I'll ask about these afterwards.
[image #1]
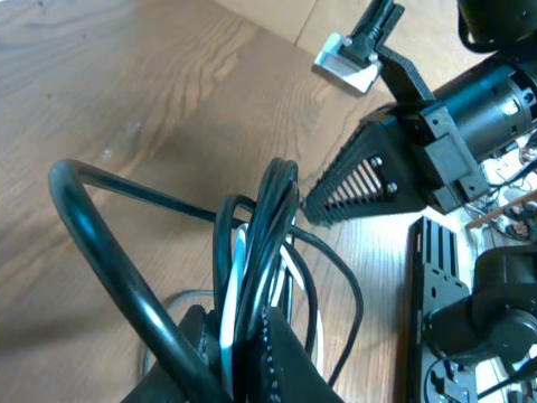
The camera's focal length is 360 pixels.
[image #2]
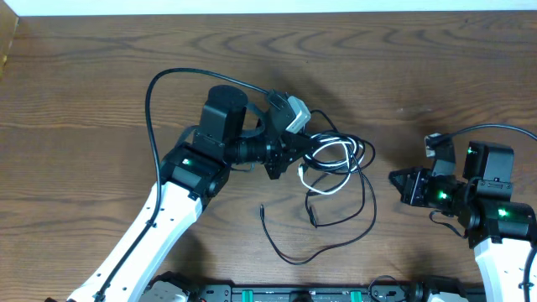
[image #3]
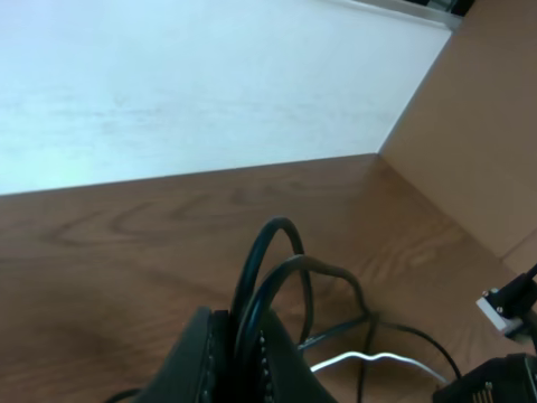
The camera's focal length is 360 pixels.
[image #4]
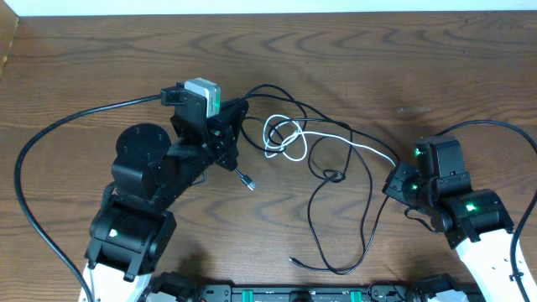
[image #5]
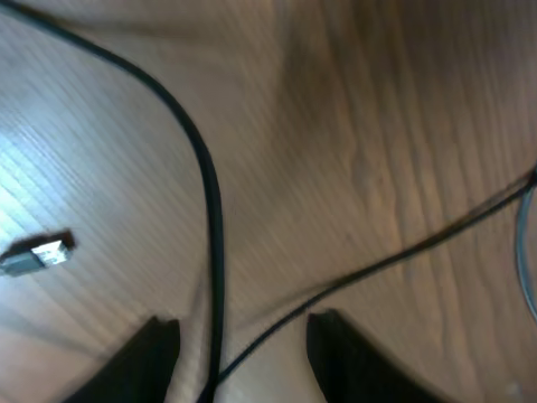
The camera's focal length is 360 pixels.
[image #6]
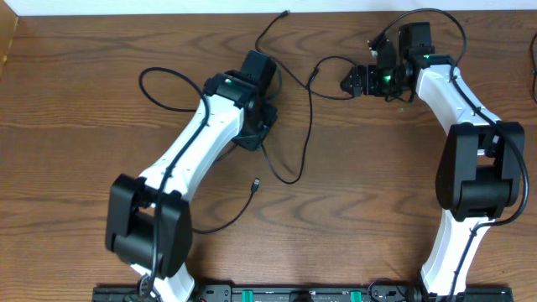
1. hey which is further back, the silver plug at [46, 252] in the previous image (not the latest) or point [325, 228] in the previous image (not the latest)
Between point [325, 228] in the previous image (not the latest) and the silver plug at [46, 252] in the previous image (not the latest), the one that lies farther from the camera is point [325, 228] in the previous image (not the latest).
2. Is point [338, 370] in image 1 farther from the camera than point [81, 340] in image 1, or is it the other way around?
Ranking point [338, 370] in image 1 and point [81, 340] in image 1 by depth, the farther comes out as point [338, 370] in image 1.
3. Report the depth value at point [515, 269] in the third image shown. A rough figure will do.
Point [515, 269] in the third image shown has a depth from the camera of 88cm.
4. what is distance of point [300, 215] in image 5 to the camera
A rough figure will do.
Point [300, 215] in image 5 sits 21cm from the camera.
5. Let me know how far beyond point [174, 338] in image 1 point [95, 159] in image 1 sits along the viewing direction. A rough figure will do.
Point [95, 159] in image 1 is more remote from the camera than point [174, 338] in image 1 by 36cm.
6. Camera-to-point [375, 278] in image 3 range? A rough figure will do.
The range from the camera to point [375, 278] in image 3 is 69cm.
